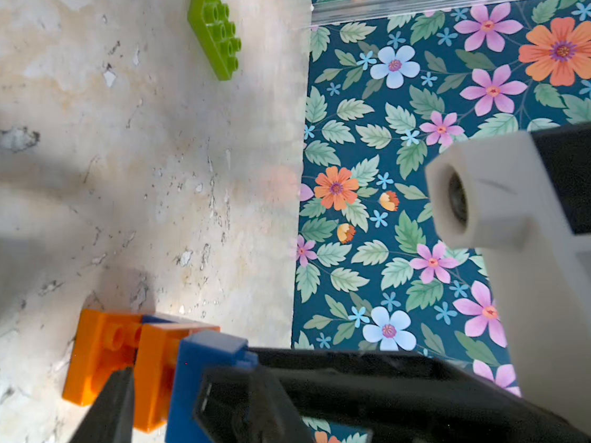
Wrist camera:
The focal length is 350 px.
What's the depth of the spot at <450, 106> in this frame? Approximately 31.1 in
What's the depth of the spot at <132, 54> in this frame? Approximately 5.7 in
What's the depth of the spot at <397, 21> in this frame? Approximately 31.7 in
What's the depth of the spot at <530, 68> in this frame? Approximately 30.5 in
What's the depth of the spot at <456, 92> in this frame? Approximately 31.1 in
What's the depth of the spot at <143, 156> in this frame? Approximately 6.4 in
